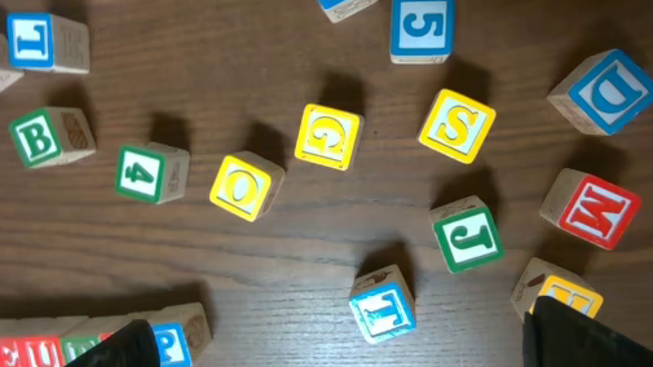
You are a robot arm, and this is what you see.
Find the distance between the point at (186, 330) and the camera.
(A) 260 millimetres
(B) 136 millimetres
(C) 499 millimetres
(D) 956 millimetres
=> A
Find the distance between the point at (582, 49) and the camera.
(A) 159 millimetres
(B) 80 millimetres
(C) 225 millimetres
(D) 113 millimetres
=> C
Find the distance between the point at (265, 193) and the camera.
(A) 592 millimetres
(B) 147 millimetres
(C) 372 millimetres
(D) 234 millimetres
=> D
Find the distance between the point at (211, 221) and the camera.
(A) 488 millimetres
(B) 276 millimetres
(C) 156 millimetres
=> B
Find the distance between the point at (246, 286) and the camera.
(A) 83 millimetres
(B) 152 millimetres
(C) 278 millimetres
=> C
